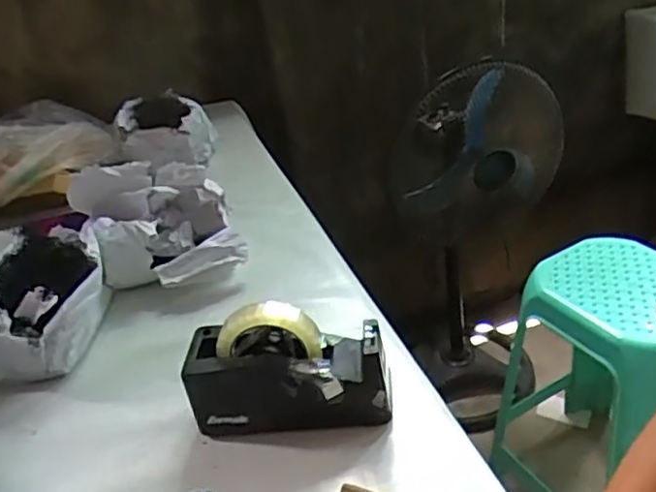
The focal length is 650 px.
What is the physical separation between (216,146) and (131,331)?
1.843ft

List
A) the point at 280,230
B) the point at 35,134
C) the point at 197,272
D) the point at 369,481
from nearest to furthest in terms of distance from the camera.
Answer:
the point at 369,481 → the point at 197,272 → the point at 280,230 → the point at 35,134

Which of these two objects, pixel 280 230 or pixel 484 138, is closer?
pixel 280 230

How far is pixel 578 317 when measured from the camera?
1172 millimetres

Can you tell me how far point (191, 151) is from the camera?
1280 millimetres

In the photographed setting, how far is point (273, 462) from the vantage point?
646 mm

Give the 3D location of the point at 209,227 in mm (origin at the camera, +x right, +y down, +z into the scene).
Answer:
(-186, -30, 1030)

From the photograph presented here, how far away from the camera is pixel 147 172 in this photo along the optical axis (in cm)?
96.8

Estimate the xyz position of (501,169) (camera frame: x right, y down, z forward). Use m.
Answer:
(0.390, -0.171, 1.445)

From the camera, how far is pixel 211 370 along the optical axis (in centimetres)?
64.8

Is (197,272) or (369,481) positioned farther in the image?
(197,272)

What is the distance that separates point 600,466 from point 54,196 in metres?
1.413

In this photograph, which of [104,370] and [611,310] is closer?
[104,370]

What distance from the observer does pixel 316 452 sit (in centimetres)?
65.7

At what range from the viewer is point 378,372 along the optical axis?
0.646m

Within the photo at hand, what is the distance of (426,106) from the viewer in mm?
1453

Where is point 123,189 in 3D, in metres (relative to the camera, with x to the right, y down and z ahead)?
(-0.303, -0.084, 0.976)

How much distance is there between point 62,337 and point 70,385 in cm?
6.1

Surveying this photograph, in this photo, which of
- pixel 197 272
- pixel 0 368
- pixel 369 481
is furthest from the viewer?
pixel 197 272

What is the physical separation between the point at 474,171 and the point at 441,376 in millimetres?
675

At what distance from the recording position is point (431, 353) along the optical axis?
187.2 centimetres

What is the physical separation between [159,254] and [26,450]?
0.324 meters

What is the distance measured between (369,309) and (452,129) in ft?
2.361
